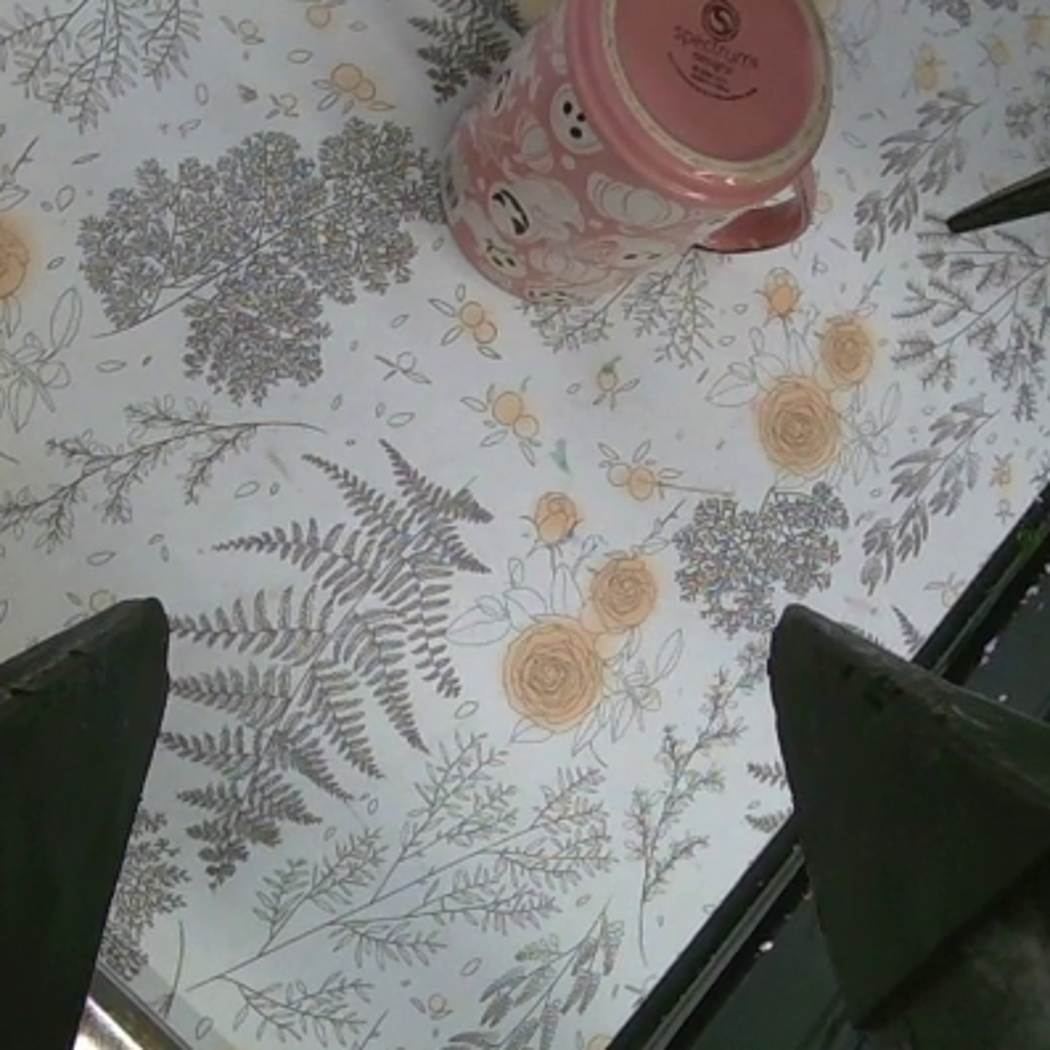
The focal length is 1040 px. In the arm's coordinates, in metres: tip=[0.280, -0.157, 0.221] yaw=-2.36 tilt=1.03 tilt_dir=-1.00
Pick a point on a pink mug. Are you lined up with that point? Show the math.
Pink mug: at (644, 130)
Where the gripper would land if lowered vertically: (262, 626)
Offset right in the picture ~ 0.079 m
Offset up in the picture ~ 0.132 m
Picture right, in the arm's axes = (cos(yaw), sin(yaw)) = (cos(-2.36), sin(-2.36)) = (-0.710, -0.704)
Picture up, in the arm's axes = (-sin(yaw), cos(yaw)) = (0.704, -0.710)
Move = offset right * picture right + offset up * picture up = 0.079 * (-0.710, -0.704) + 0.132 * (0.704, -0.710) = (0.037, -0.149) m
New position = tip + move = (0.280, -0.157) + (0.037, -0.149) = (0.317, -0.306) m
Distance to move = sqrt(0.037**2 + (-0.149)**2) = 0.154 m
Lined up (within 0.02 m)? 0.154 >= 0.02, so no
